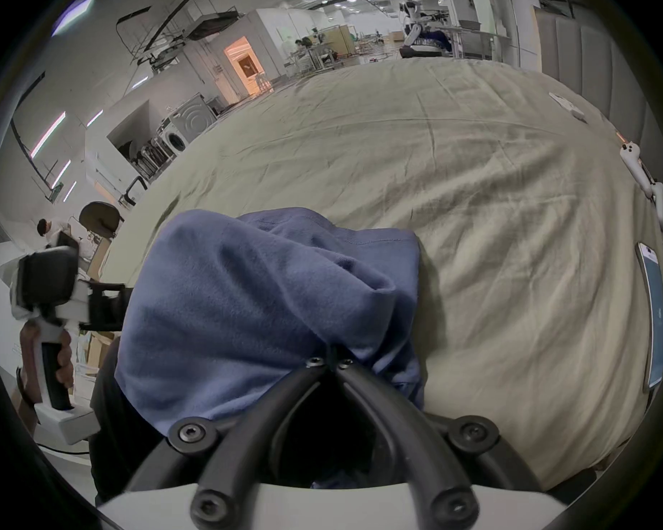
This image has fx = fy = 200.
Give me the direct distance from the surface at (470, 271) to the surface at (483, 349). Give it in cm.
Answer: 4.7
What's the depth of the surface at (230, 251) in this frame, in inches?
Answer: 4.4
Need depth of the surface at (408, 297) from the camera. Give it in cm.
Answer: 10.2
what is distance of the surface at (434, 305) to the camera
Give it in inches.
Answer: 4.1
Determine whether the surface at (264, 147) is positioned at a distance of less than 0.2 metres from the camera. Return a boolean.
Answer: false
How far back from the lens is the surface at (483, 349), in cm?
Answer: 8.3
